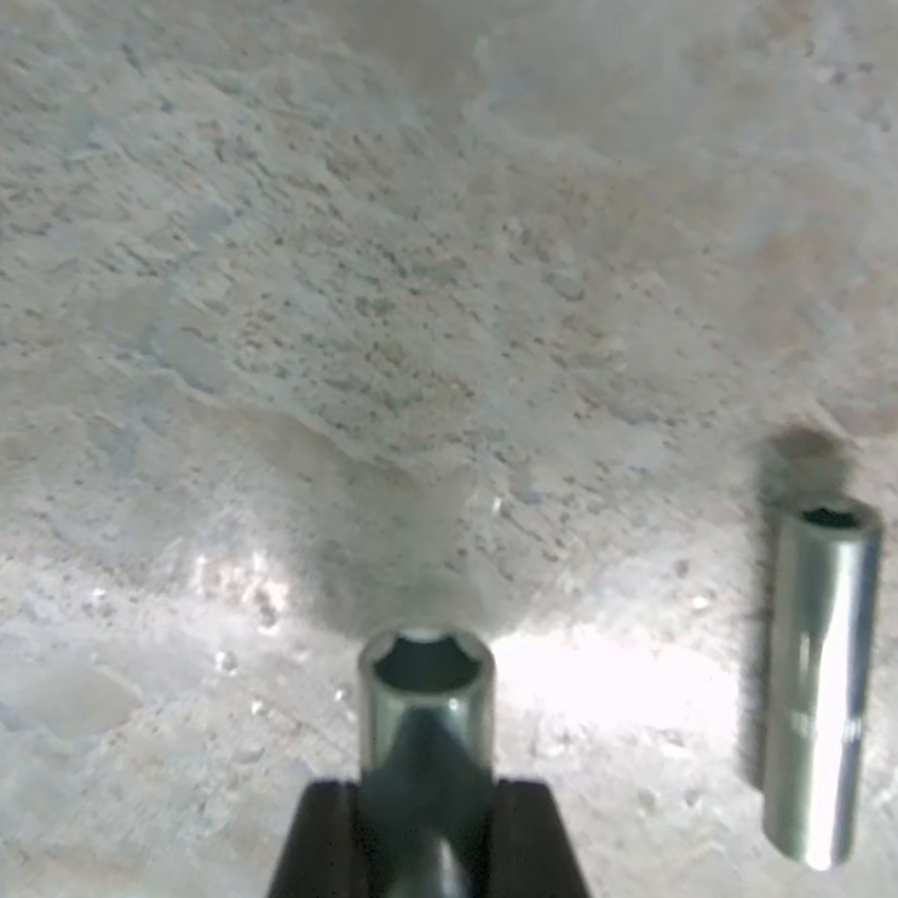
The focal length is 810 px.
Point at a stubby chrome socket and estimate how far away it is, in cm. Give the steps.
Location: (832, 534)
Edge pixels: (799, 860), (831, 499)
Size in pixels = sqrt((831 - 799)^2 + (860 - 499)^2) = 362 px
Actual size ≈ 4.7 cm
Distance from the camera = focal length * actual size / size in pixels = 810 * 4.7 / 362 = 10.5 cm
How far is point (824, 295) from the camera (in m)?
0.100
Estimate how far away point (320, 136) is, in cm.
9.8
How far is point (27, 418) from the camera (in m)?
0.109
